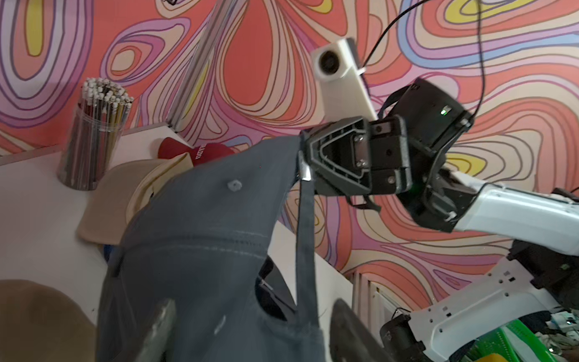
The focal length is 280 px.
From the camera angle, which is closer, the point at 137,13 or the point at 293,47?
the point at 137,13

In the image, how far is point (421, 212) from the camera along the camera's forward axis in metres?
0.364

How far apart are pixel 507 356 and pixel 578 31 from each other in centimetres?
69.7

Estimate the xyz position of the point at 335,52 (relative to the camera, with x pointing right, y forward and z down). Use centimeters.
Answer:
(4.4, 27.7, -11.9)

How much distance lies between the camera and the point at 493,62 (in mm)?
655

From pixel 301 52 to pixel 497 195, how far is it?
0.537 m

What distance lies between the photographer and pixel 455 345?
518 mm

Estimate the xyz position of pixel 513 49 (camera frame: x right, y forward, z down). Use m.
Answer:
(0.460, 0.640, -0.261)

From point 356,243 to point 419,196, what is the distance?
0.529 meters

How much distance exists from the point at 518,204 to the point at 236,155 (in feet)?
1.263

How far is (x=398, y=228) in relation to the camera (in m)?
0.819

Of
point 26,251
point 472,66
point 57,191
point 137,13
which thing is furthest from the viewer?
point 472,66

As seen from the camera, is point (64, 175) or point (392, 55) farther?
point (392, 55)

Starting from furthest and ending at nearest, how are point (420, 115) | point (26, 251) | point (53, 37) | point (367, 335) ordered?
point (53, 37), point (26, 251), point (420, 115), point (367, 335)

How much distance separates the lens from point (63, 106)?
19.77 inches

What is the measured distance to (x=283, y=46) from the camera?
0.752m

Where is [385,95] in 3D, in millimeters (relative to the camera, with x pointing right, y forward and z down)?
(233, 726, -203)

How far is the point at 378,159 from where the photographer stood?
0.898 feet

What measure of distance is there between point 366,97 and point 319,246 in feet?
2.172

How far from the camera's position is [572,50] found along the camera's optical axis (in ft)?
2.036

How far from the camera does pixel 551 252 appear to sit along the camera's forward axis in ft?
1.521

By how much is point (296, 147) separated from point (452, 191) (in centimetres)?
23.9

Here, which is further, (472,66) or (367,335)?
(472,66)
